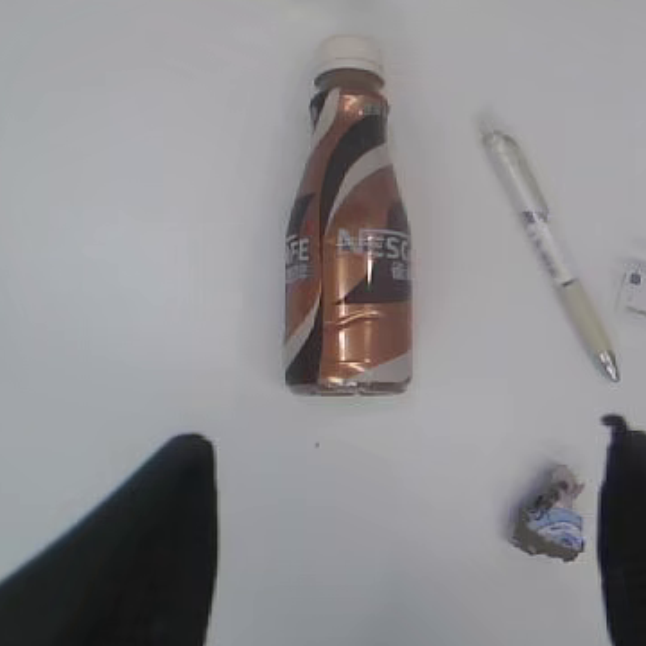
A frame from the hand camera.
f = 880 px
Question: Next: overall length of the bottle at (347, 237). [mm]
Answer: I make the bottle at (347, 237) about 163 mm.

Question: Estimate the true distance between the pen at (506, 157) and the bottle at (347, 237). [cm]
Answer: About 10.8 cm, straight-line.

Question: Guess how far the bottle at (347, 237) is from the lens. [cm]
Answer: Depth: 37.7 cm.

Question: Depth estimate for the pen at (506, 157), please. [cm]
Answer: The depth is 44.0 cm.

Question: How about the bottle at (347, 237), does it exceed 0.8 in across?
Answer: yes

